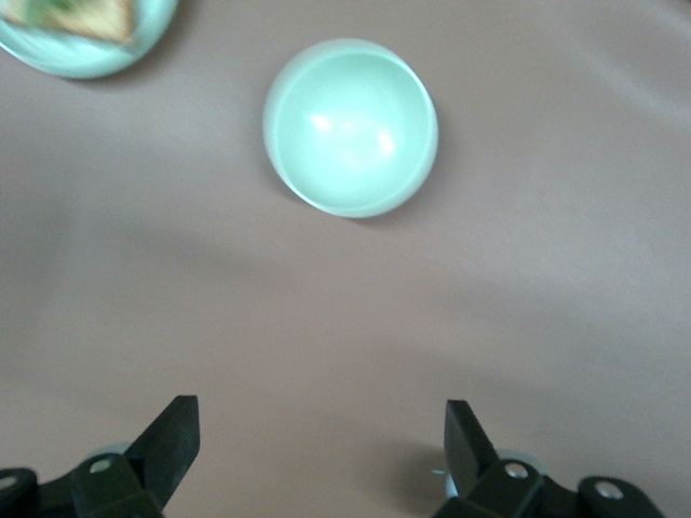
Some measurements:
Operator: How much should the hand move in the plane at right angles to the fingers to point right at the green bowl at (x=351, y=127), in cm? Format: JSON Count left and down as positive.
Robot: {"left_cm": -1.2, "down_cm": -16.6}
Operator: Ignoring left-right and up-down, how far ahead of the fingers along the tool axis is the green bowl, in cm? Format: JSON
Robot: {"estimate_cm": 23.0}
